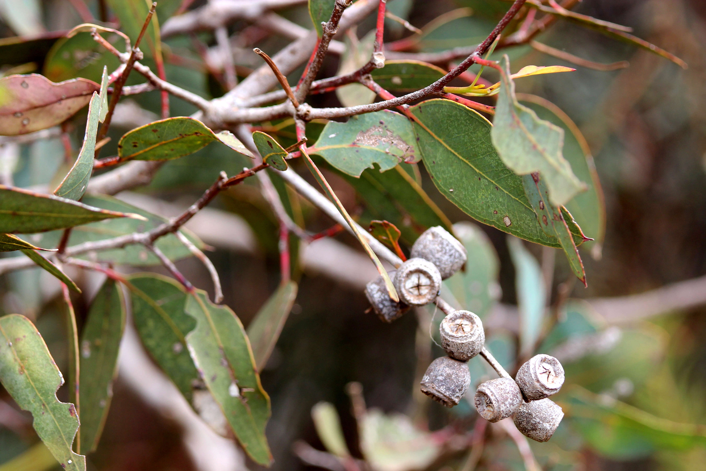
Straight-line distance, the leaf with insect damage at 99,361 to the leaf with brown spots at 173,140, in mm? Just the number.

83

Estimate the distance between the camera and the bare twig at 205,264. Use mm. Just the number.

170

What's the camera depth reading for the leaf with insect damage at 99,361, in mm? Just the number.

198

Tell me which of the green eucalyptus leaf at 122,229 and the cluster of gum nuts sits nearer to the lens.

cluster of gum nuts

Compute the norm of the vector from the cluster of gum nuts at 469,344 to the gum nut at 440,251. Use mm. Just the number.

27

distance from the green eucalyptus leaf at 122,229 to the point at 24,351, in mm? Just the number.

71

Guess how far the point at 440,114 is from the lens. Use mm. Just the number.

146

How far does the point at 219,3 sit from the bare twig at 205,264, in mm? Just the number.

130

